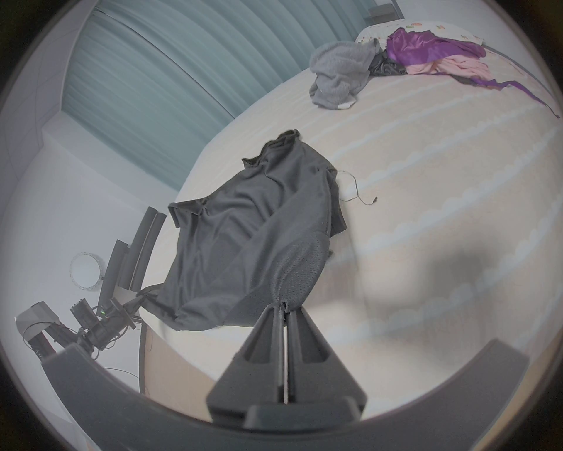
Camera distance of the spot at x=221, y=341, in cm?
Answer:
18.8cm
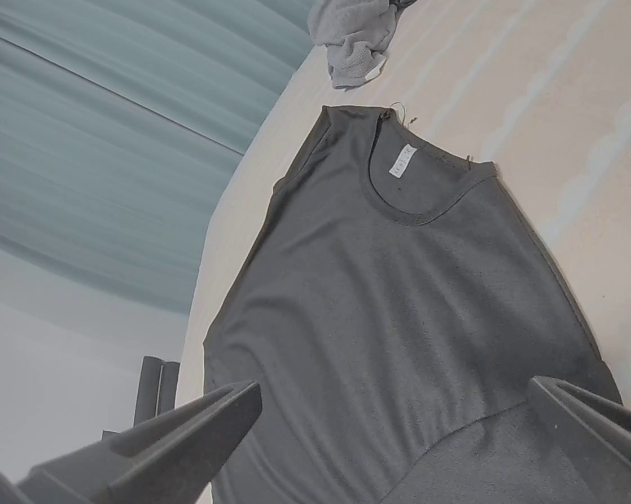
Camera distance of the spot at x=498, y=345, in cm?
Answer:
12.5cm
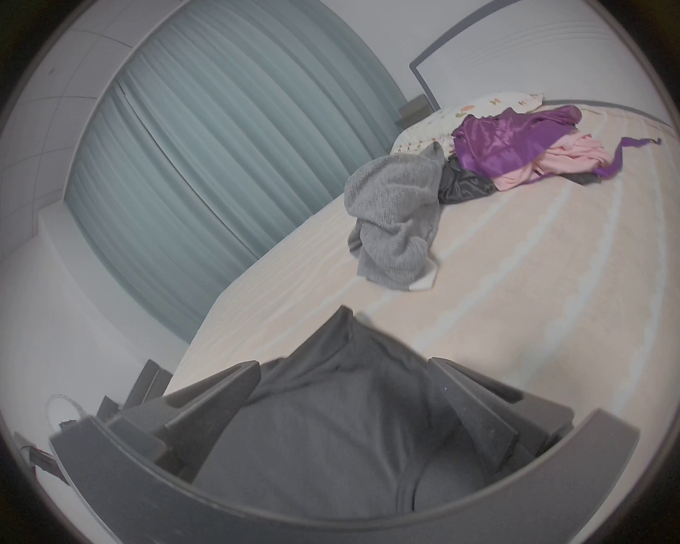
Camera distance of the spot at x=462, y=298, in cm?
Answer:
15.6cm
